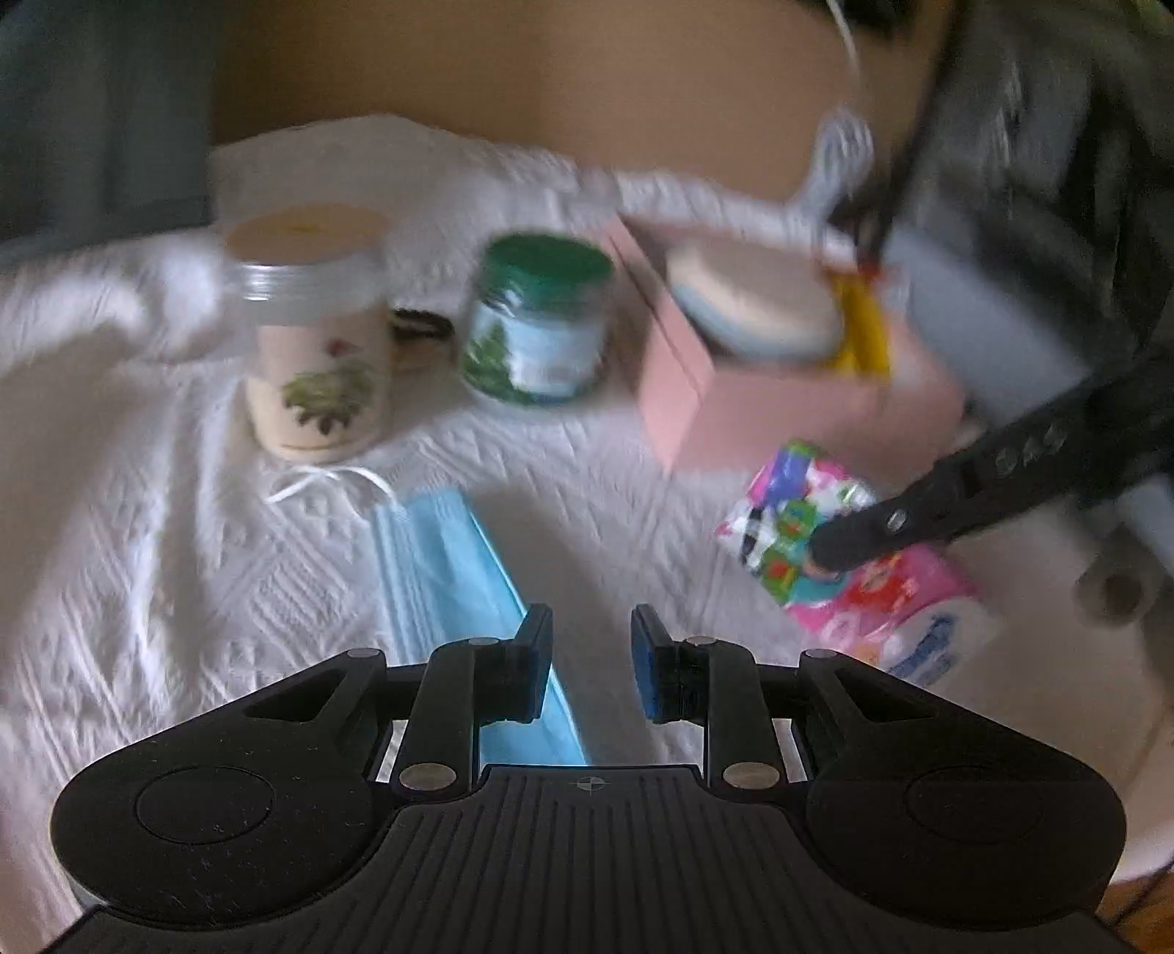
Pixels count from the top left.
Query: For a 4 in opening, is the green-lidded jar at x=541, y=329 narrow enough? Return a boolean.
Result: true
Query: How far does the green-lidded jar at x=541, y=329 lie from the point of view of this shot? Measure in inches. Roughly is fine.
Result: roughly 9 in
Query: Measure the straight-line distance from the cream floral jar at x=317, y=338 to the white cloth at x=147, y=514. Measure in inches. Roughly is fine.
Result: roughly 5 in
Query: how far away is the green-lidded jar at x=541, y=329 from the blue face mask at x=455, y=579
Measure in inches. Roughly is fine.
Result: roughly 5 in
